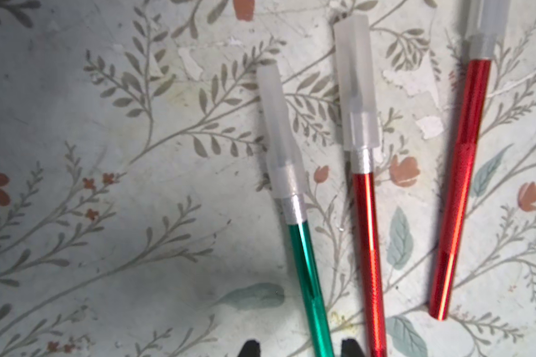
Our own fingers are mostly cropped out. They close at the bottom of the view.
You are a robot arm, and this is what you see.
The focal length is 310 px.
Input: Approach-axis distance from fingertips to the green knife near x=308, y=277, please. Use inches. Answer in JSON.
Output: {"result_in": 0.9}
